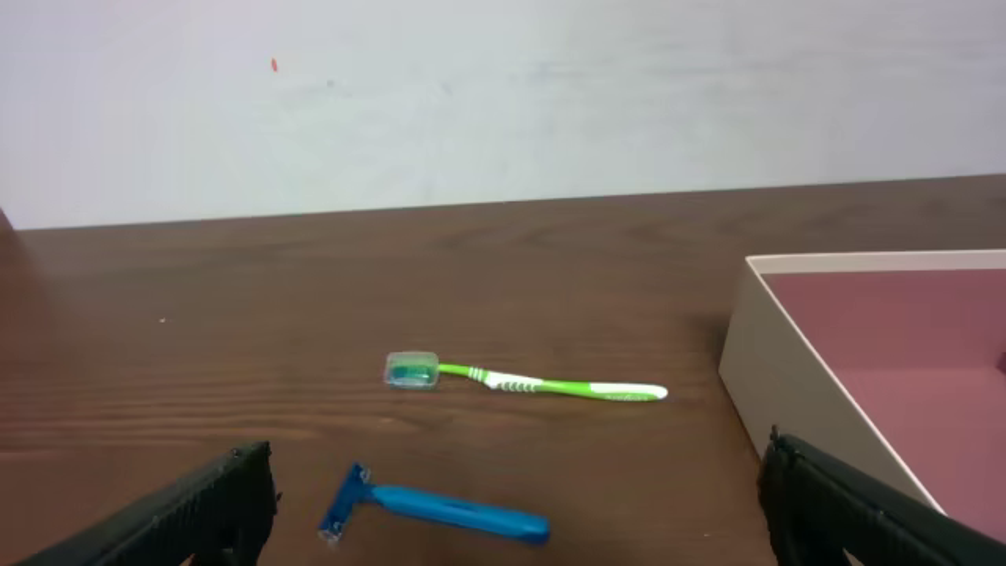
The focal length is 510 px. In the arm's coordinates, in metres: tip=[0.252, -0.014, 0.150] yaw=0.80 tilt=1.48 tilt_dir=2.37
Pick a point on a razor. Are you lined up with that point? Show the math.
Razor: at (440, 511)
Where the gripper would land if lowered vertically: below the image
Error right in the image ≈ -0.034 m
Error up in the image ≈ 0.097 m
Image right, in the arm's axes = (cos(yaw), sin(yaw)) = (cos(0.80), sin(0.80)) = (0.697, 0.717)
Image up, in the arm's axes = (-sin(yaw), cos(yaw)) = (-0.717, 0.697)
Move = error right * image right + error up * image up = -0.034 * (0.697, 0.717) + 0.097 * (-0.717, 0.697) = (-0.093, 0.043) m
Target = tip + move = (0.252, -0.014) + (-0.093, 0.043) = (0.159, 0.029) m
Length of the move = sqrt((-0.093)^2 + 0.043^2) = 0.102 m
Lined up (within 0.02 m)? 0.102 >= 0.02, so no
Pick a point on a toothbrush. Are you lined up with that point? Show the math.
Toothbrush: at (528, 382)
Where the gripper would land if lowered vertically: below the image
Error right in the image ≈ 0.015 m
Error up in the image ≈ 0.196 m
Image right, in the arm's axes = (cos(yaw), sin(yaw)) = (cos(0.80), sin(0.80)) = (0.697, 0.717)
Image up, in the arm's axes = (-sin(yaw), cos(yaw)) = (-0.717, 0.697)
Move = error right * image right + error up * image up = 0.015 * (0.697, 0.717) + 0.196 * (-0.717, 0.697) = (-0.130, 0.147) m
Target = tip + move = (0.252, -0.014) + (-0.130, 0.147) = (0.122, 0.133) m
Length of the move = sqrt((-0.130)^2 + 0.147^2) = 0.196 m
Lined up (within 0.02 m)? 0.196 >= 0.02, so no
